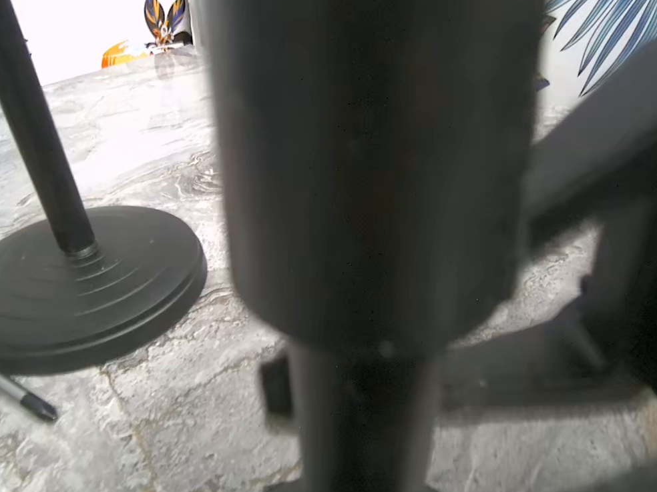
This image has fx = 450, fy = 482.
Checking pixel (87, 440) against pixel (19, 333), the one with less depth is pixel (87, 440).
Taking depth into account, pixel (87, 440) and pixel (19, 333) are 6 centimeters apart.
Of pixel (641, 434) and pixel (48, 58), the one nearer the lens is pixel (641, 434).
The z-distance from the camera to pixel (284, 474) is 16 centimeters.
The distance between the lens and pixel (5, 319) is 21 centimeters.
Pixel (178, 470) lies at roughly 16 centimeters from the camera.
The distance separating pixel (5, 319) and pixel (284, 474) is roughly 14 centimeters.
